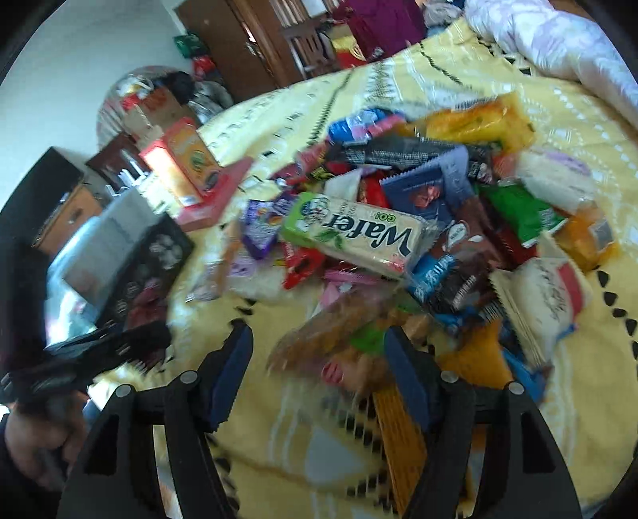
Query: distance from the spot at (x=376, y=173) to the spot at (x=315, y=224)? Use centimeters. No need to be exact.
Result: 7 cm
Query: Which is closest to the camera between the spot at (x=318, y=462) and the spot at (x=370, y=208)?
Result: the spot at (x=318, y=462)
Query: Where along the depth axis is the spot at (x=376, y=173), counting from the camera? Use centimeters. No need to be exact.
Result: 18 cm
Query: Quick one: depth of the spot at (x=224, y=88)? Use centimeters. No need to be exact.
Result: 205 cm
Query: How far from the camera would you say the spot at (x=377, y=405) is? Use centimeters. No need to be exact.
Result: 11 cm
Query: What's the distance to the spot at (x=402, y=281) from the camera position? Use centimeters. No need to be exact.
Result: 14 cm
Query: how far is the spot at (x=318, y=462) from the spot at (x=402, y=281) in real life
Use centimeters. No need to be exact.
Result: 12 cm
Query: The spot at (x=315, y=224) — depth? Use centimeters. No need to be exact.
Result: 16 cm
